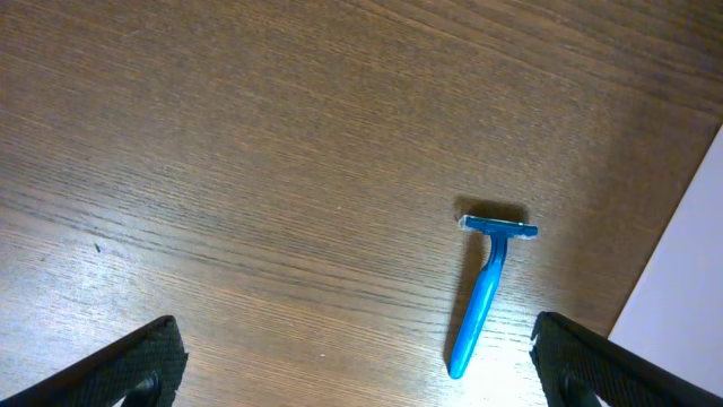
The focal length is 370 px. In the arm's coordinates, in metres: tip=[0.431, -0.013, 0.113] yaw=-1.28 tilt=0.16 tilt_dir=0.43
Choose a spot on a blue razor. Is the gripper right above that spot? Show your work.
Blue razor: pixel (501, 230)
Going straight down, the gripper lands at: (365, 200)
Offset right in the image: about 0.075 m
Offset up in the image: about -0.013 m
Image right, in the arm's axes = (cos(yaw), sin(yaw)) = (cos(-1.28), sin(-1.28)) = (0.287, -0.958)
Image up, in the arm's axes = (-sin(yaw), cos(yaw)) = (0.958, 0.287)
Move = offset right * image right + offset up * image up = 0.075 * (0.287, -0.958) + (-0.013) * (0.958, 0.287) = (0.009, -0.076) m
Target = tip + move = (0.431, -0.013) + (0.009, -0.076) = (0.440, -0.089) m
Length of the move = sqrt(0.009^2 + (-0.076)^2) = 0.077 m
Lined up (within 0.02 m)? 0.077 >= 0.02, so no
